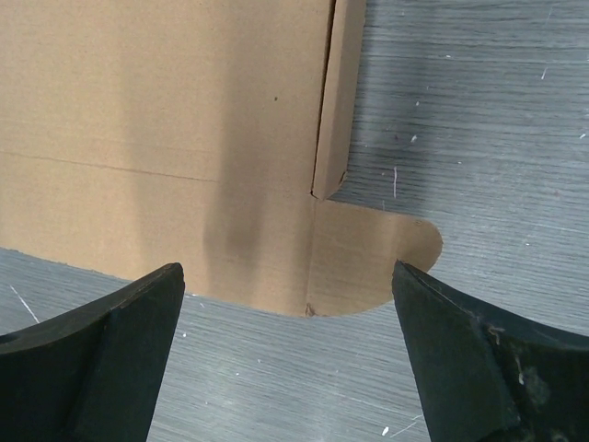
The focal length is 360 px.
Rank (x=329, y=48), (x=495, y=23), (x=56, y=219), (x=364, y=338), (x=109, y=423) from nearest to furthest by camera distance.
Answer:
(x=109, y=423) → (x=329, y=48) → (x=495, y=23) → (x=56, y=219) → (x=364, y=338)

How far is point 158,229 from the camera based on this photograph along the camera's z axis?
0.176m

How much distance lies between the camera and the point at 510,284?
19.7cm

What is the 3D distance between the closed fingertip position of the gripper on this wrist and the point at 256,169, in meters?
0.043

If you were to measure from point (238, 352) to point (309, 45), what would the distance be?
0.688 feet

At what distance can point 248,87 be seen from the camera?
0.146m

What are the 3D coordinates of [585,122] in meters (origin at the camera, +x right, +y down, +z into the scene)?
(0.139, -0.048, 0.168)

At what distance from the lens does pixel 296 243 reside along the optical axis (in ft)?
0.513

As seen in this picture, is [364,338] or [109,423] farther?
[364,338]

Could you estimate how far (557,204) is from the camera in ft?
0.592

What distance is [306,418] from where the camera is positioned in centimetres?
26.2

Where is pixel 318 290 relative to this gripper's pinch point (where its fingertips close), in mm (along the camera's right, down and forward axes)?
(15, 11, 9)

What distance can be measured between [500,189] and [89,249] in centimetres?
21.8

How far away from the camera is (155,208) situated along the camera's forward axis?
173 millimetres

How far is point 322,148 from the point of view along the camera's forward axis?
0.144 metres

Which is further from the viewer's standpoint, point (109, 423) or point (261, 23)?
point (261, 23)

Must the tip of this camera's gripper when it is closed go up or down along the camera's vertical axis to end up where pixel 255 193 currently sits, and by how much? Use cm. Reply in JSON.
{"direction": "up", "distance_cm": 3.1}

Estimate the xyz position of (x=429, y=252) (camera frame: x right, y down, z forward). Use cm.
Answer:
(5.6, 1.1, 14.6)

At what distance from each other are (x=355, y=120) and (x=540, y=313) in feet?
0.482

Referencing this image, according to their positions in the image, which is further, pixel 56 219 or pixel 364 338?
pixel 364 338

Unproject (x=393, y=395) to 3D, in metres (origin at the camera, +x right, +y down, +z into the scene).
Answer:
(0.068, 0.112, 0.236)

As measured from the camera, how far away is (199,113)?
15.5cm

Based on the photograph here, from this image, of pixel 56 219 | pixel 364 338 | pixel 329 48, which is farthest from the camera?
pixel 364 338

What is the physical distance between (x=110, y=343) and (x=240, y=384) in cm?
20.1

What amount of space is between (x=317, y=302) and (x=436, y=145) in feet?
0.341

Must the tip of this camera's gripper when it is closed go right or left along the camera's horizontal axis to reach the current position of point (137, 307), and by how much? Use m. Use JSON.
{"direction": "left", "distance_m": 0.043}

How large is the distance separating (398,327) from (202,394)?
0.166m
